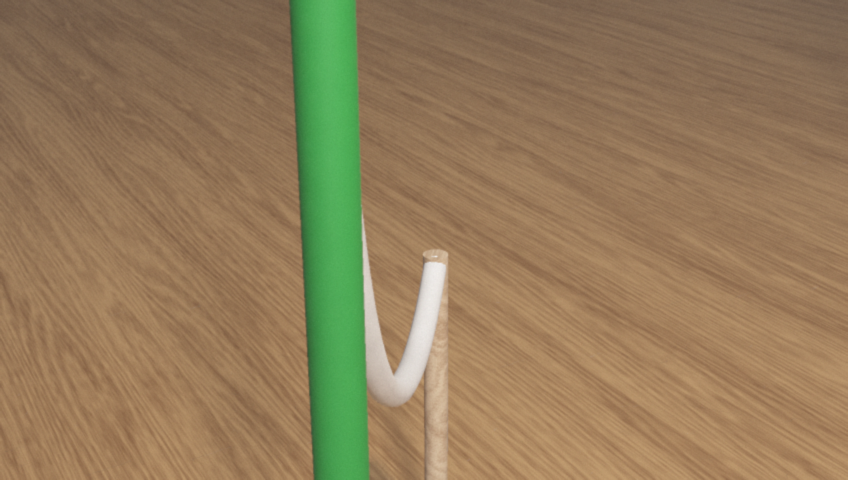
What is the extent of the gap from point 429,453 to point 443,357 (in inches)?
2.39

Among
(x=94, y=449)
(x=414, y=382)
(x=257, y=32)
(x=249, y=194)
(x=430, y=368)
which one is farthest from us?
(x=257, y=32)

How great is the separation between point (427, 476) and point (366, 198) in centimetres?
58.3

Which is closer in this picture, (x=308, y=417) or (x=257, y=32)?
(x=308, y=417)

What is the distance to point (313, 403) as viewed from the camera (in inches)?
14.80

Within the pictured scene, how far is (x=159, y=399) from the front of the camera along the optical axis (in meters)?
0.845

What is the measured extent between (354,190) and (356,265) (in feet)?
0.079

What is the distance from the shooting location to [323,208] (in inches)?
13.62

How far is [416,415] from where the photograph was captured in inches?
32.39

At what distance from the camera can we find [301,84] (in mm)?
334

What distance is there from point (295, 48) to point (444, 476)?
15.06 inches

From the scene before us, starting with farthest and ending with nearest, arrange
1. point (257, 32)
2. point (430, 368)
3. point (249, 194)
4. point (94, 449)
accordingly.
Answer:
point (257, 32)
point (249, 194)
point (94, 449)
point (430, 368)

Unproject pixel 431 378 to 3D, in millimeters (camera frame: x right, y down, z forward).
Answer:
(4, 75, 636)

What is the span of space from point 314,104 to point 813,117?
1248 millimetres

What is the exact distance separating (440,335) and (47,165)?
32.47 inches

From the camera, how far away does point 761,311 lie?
3.179 feet

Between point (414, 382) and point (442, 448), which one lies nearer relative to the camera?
point (414, 382)

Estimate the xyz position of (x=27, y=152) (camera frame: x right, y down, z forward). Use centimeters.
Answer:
(-45.8, -10.1, 135.9)

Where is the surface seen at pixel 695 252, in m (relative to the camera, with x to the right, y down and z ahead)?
(0.249, 0.011, 1.081)

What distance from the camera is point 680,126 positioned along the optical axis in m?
1.434

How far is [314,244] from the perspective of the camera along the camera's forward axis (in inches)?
13.84

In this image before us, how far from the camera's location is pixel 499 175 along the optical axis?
1.276 metres

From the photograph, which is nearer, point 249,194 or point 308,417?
point 308,417
